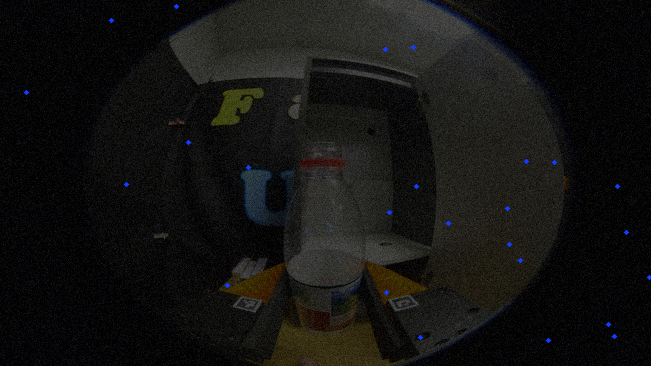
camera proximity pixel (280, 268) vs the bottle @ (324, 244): The bottle @ (324, 244)
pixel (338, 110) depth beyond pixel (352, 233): 0.54 m
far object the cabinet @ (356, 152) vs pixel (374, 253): The cabinet @ (356, 152)
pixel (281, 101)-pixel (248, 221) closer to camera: Pixel (248, 221)
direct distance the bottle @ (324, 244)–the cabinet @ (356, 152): 0.58 m
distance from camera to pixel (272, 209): 0.72 m
